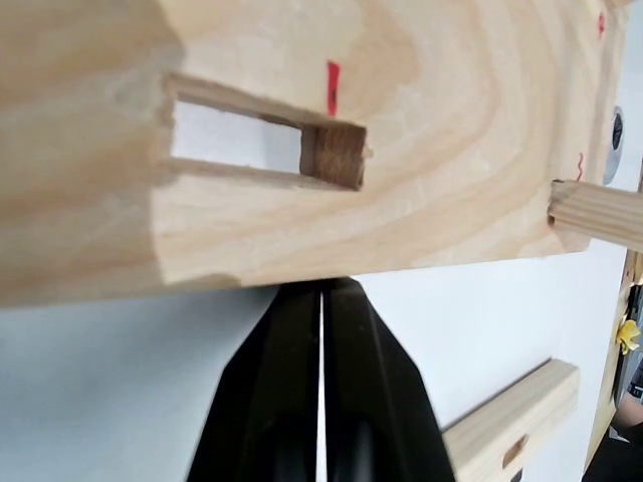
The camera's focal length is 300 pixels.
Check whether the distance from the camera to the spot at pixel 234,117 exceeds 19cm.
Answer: no
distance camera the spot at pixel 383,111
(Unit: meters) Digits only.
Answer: 0.08
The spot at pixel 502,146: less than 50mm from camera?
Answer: no
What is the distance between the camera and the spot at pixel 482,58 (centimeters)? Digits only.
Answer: 10
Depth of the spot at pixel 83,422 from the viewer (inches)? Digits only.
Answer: 3
